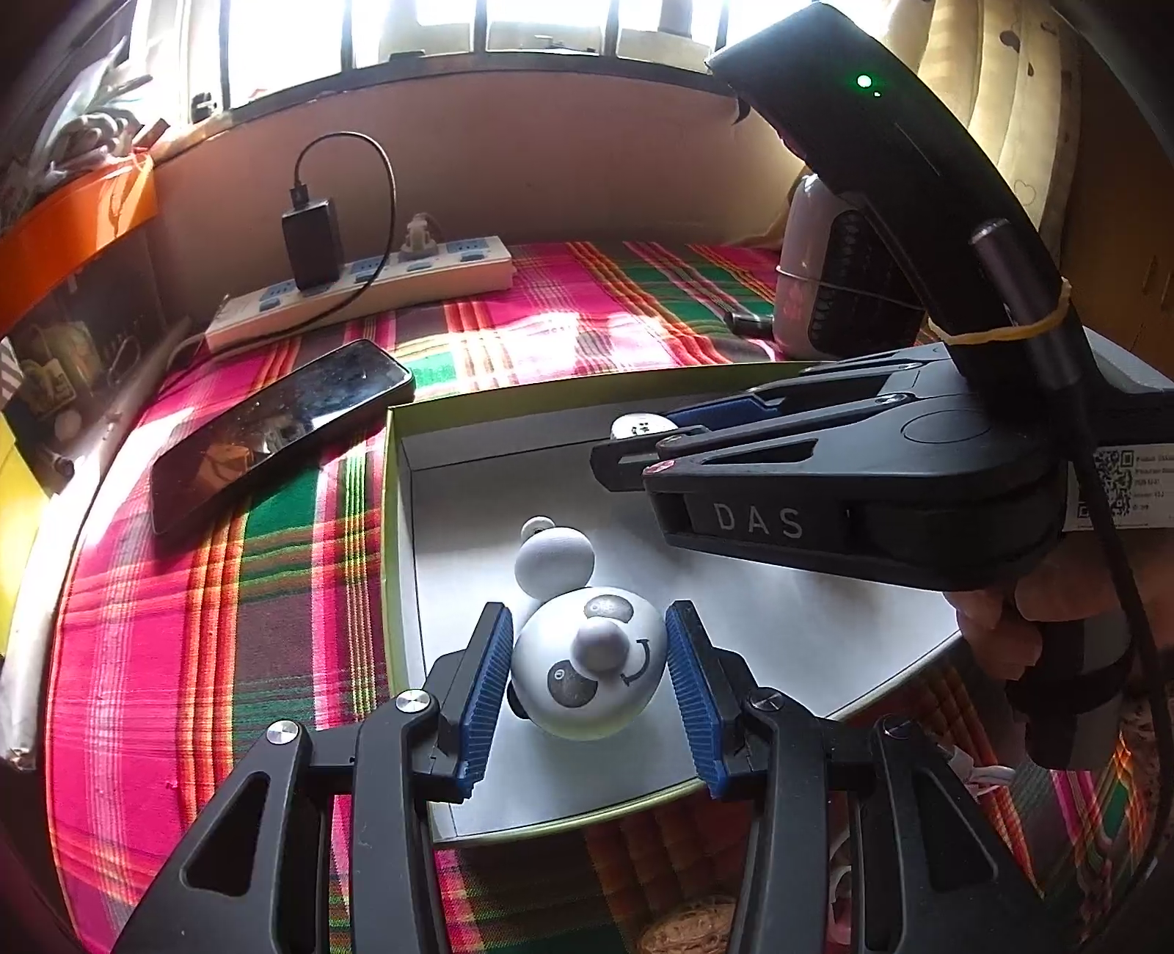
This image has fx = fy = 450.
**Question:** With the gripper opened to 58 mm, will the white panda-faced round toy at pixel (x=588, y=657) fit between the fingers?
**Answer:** yes

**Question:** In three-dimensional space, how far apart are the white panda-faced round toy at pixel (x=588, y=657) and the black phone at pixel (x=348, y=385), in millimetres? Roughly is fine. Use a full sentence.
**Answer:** The distance from the white panda-faced round toy at pixel (x=588, y=657) to the black phone at pixel (x=348, y=385) is 193 mm.

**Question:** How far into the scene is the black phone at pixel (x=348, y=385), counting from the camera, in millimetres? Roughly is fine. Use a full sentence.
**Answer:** The distance from the camera to the black phone at pixel (x=348, y=385) is 210 mm.

